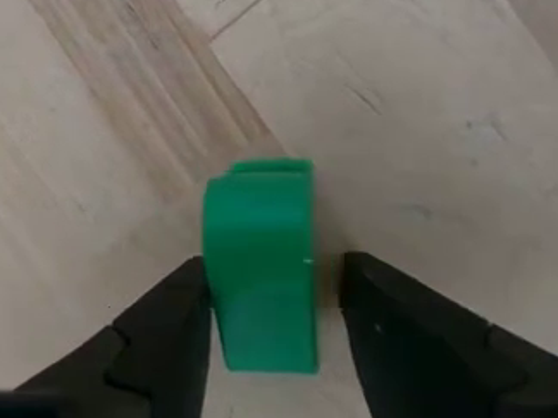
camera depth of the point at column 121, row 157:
4in
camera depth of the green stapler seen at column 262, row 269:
3in
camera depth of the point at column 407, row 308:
3in
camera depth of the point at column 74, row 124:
4in
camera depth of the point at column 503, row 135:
3in
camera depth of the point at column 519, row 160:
4in
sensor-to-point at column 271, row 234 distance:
3in
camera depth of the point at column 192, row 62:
4in
